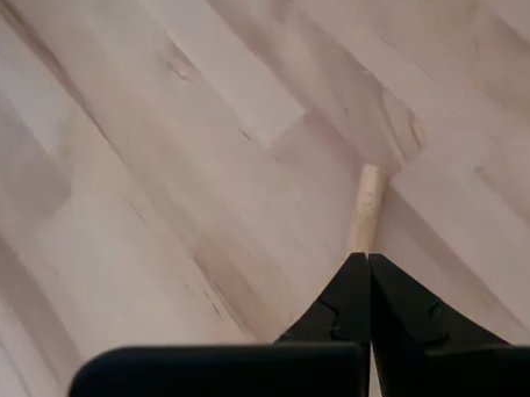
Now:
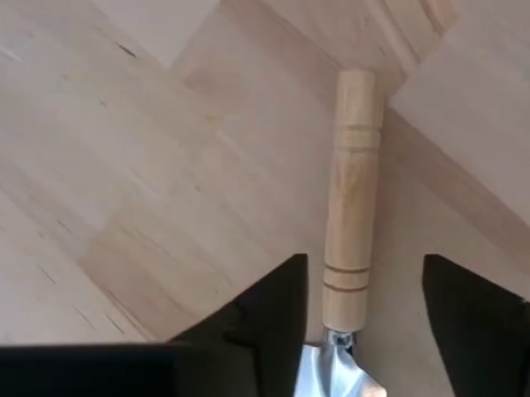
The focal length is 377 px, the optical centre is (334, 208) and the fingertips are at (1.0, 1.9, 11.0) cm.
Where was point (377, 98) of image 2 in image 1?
[382, 178]
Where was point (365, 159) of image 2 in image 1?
[371, 209]
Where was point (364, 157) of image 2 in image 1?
[371, 208]
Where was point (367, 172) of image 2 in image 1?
[373, 217]
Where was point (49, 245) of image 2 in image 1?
[174, 239]
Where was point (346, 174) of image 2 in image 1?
[360, 217]
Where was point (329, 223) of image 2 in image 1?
[348, 244]
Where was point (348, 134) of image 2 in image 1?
[365, 196]
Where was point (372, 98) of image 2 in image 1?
[380, 178]
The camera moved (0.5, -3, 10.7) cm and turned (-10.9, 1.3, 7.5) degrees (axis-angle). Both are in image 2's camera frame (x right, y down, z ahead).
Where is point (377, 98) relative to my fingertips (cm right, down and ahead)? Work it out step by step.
Match in image 1: (382, 178)
Lens distortion: small
Corrected for the turn = (382, 178) rotated by (10.9, -1.3, -7.5) degrees = (366, 98)
Disparity in x = 366 - 377 = -11 px
Pixels from centre = 366 - 334 = 32 px
Depth = (focal length * move right - pixels from centre * move ahead) / disparity = (377 * 0.5 - 32 * 10.7) / (-11) = (188.5 - 342.4) / (-11) = -153.9 / (-11) = 14.0 cm
Right of the camera = (x - centre x) * depth / focal length = (377 - 334) * 14.0 / 377 = 1.6 cm
Down from the camera = (y - centre y) * depth / focal length = (98 - 208) * 14.0 / 377 = -4.1 cm
Offset = (right, down, depth) - fingertips = (1.6, -4.1, 14.0) - (1.0, 1.9, 11.0) = (0.6, -6.0, 3.0) cm
Is that point where the fingertips would close? no
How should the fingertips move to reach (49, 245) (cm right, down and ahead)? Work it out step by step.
Match in image 1: (174, 239)
Lens distortion: small
Corrected for the turn = (174, 239) rotated by (10.9, -1.3, -7.5) degrees = (165, 189)
Disparity in x = 165 - 49 = 116 px
Pixels from centre = 165 - 334 = -169 px
Depth = (focal length * move right - pixels from centre * move ahead) / disparity = (377 * 0.5 - (-169) * 10.7) / 116 = (188.5 - (-1808.3)) / 116 = 1996.8 / 116 = 17.2 cm
Right of the camera: about -13.2 cm
Down from the camera: about 1.7 cm
Offset = (right, down, depth) - fingertips = (-13.2, 1.7, 17.2) - (1.0, 1.9, 11.0) = (-14.2, -0.2, 6.2) cm
Is that point where the fingertips would close? no
